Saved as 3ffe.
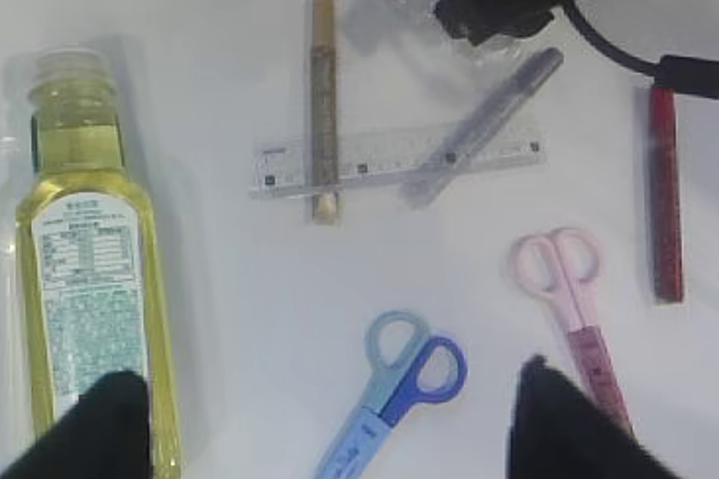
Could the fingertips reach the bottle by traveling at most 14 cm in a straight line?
No.
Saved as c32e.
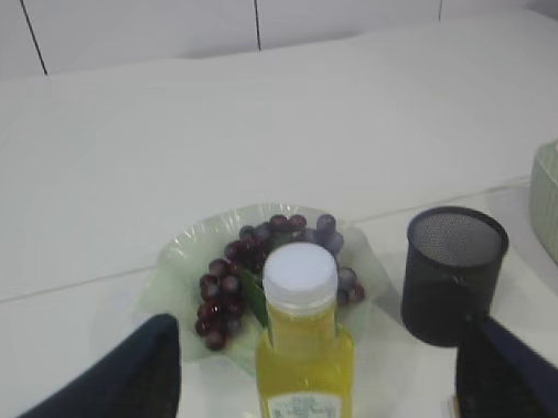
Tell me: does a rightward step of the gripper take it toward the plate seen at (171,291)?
No.
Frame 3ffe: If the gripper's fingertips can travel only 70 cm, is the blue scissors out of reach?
No.
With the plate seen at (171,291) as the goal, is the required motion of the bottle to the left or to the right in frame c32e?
Left.
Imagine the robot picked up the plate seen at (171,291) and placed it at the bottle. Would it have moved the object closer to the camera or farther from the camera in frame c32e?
Closer.
